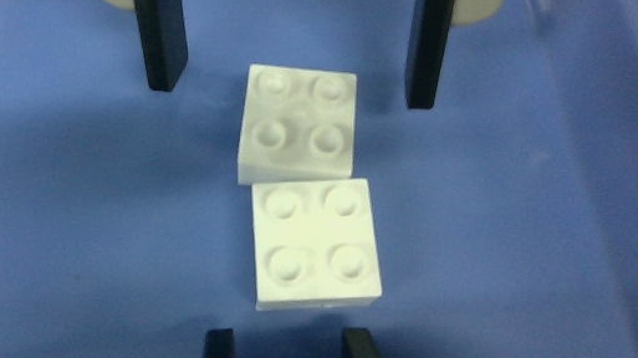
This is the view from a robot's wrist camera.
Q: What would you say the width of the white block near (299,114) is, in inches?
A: About 1.2 inches.
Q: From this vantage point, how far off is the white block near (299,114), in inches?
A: About 6.4 inches.
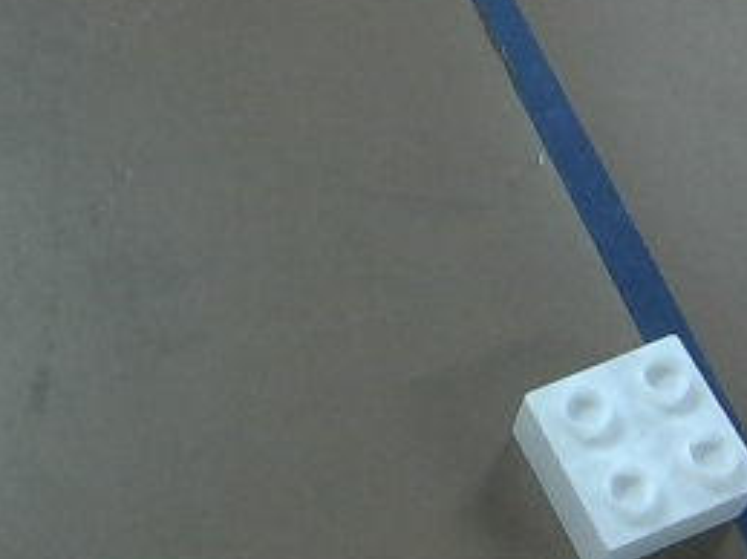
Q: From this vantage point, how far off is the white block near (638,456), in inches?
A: About 9.4 inches.
